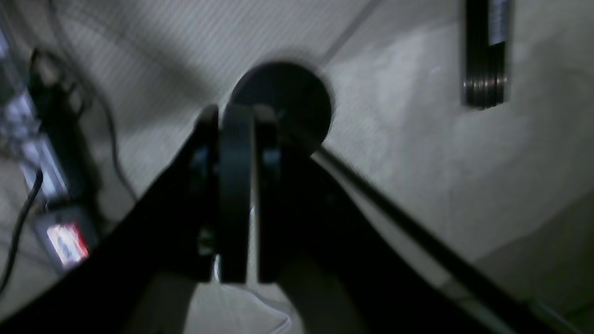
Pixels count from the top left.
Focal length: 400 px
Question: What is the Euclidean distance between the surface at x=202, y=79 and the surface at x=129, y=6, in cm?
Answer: Close to 6.7 centimetres.

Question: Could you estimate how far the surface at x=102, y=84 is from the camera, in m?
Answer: Depth: 0.266 metres.

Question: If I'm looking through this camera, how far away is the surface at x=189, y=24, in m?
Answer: 0.271 metres.

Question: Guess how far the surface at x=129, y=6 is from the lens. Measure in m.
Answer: Close to 0.254 metres.

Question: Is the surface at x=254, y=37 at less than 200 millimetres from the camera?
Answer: no

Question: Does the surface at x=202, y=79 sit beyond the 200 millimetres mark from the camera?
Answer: yes

